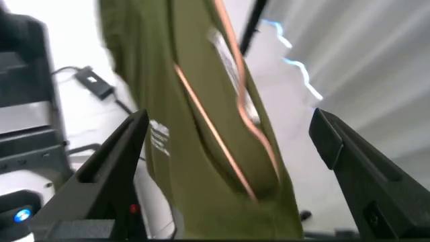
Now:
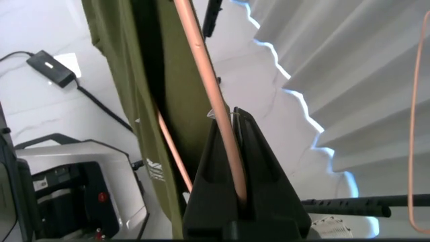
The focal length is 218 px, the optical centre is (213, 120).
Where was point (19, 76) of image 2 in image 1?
[67, 89]
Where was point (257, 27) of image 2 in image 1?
[288, 46]
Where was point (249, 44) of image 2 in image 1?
[279, 63]
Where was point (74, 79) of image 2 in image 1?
[112, 93]
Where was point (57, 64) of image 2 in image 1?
[99, 79]
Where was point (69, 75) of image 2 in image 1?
[108, 89]
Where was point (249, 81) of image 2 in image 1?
[278, 100]
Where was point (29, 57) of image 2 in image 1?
[76, 72]
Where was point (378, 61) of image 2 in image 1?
[421, 84]
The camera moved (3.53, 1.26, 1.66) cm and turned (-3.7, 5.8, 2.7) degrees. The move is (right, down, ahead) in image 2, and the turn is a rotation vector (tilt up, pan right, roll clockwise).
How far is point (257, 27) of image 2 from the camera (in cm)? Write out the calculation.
In image 1: (288, 46)
Lens distortion: small
Corrected for the turn = (288, 46) rotated by (3.7, -5.8, -2.7) degrees = (262, 29)
Parallax in x = 262 - 257 = 5 px, too small to triangulate
Depth by eye: about 155.0 cm
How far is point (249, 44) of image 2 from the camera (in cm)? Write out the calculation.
In image 1: (279, 63)
Lens distortion: small
Corrected for the turn = (279, 63) rotated by (3.7, -5.8, -2.7) degrees = (254, 47)
Parallax in x = 254 - 249 = 5 px, too small to triangulate
Depth by eye: about 149.1 cm
